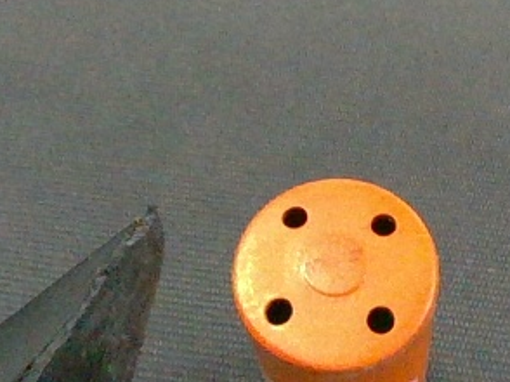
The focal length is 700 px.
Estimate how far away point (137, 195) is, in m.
0.259
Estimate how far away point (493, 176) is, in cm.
26.3
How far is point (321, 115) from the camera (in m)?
0.285
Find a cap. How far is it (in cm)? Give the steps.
Position in the image: (333, 306)
Edges: (241, 320), (432, 320)
Size in pixels = 432 - 241 = 191 px
True size ≈ 3.9 cm
Distance from the camera = focal length · true size / size in pixels = 700 · 3.9 / 191 = 14.3 cm
